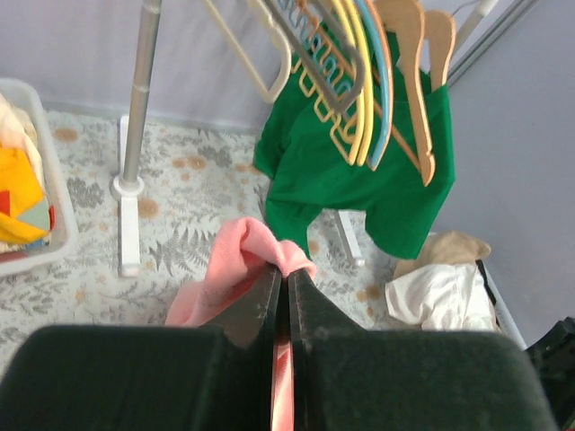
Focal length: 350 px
<question>Which is closest to the camera between point (517, 97) and point (435, 53)?</question>
<answer>Between point (435, 53) and point (517, 97), the nearer to the camera turns out to be point (435, 53).</answer>
<question>Give the depth of point (97, 313) relative to the camera. [mm]</question>
<answer>The z-distance from the camera to point (97, 313) is 551 millimetres.</answer>
<question>Depth estimate for point (211, 48), please. [mm]</question>
<answer>In camera coordinates, point (211, 48) has a depth of 715 millimetres.</answer>
<question>Range to point (316, 214)? [mm]</question>
<answer>By my estimate, point (316, 214) is 860 millimetres from the camera.</answer>
<question>How far does point (84, 127) lie from the point of view of this shot? [mm]</question>
<answer>The depth at point (84, 127) is 717 millimetres.</answer>
<question>Depth reading at point (496, 139)? [mm]</question>
<answer>The image puts point (496, 139) at a depth of 891 millimetres.</answer>
